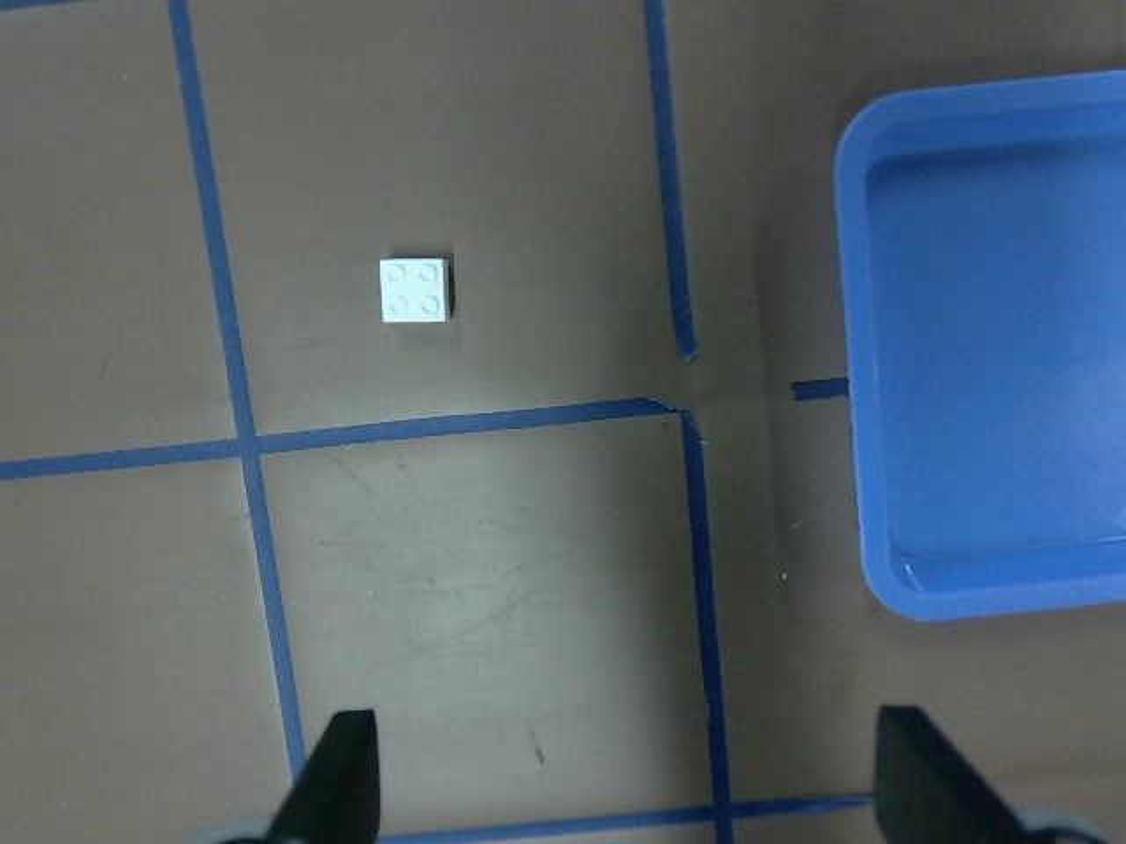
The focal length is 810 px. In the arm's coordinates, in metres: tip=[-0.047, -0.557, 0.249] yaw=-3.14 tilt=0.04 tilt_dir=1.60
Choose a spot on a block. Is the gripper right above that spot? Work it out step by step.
Block: pixel (417, 291)
Spot straight below the gripper: (588, 442)
Gap right in the picture ~ -0.097 m
Gap up in the picture ~ 0.088 m
Picture right, in the arm's axes = (cos(yaw), sin(yaw)) = (cos(-3.14), sin(-3.14)) = (-1.000, -0.002)
Picture up, in the arm's axes = (-sin(yaw), cos(yaw)) = (0.002, -1.000)
Move = gap right * picture right + gap up * picture up = -0.097 * (-1.000, -0.002) + 0.088 * (0.002, -1.000) = (0.097, -0.088) m
New position = tip + move = (-0.047, -0.557) + (0.097, -0.088) = (0.050, -0.645) m
Length of the move = sqrt(0.097**2 + (-0.088)**2) = 0.131 m
Lined up (within 0.02 m)? 0.131 >= 0.02, so no
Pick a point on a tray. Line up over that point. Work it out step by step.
Tray: pixel (986, 336)
Spot straight below the gripper: (588, 442)
Gap right in the picture ~ 0.223 m
Gap up in the picture ~ 0.060 m
Picture right, in the arm's axes = (cos(yaw), sin(yaw)) = (cos(-3.14), sin(-3.14)) = (-1.000, -0.002)
Picture up, in the arm's axes = (-sin(yaw), cos(yaw)) = (0.002, -1.000)
Move = gap right * picture right + gap up * picture up = 0.223 * (-1.000, -0.002) + 0.060 * (0.002, -1.000) = (-0.223, -0.060) m
New position = tip + move = (-0.047, -0.557) + (-0.223, -0.060) = (-0.270, -0.617) m
Length of the move = sqrt((-0.223)**2 + (-0.060)**2) = 0.231 m
Lined up before moving (within 0.02 m)? 0.231 >= 0.02, so no
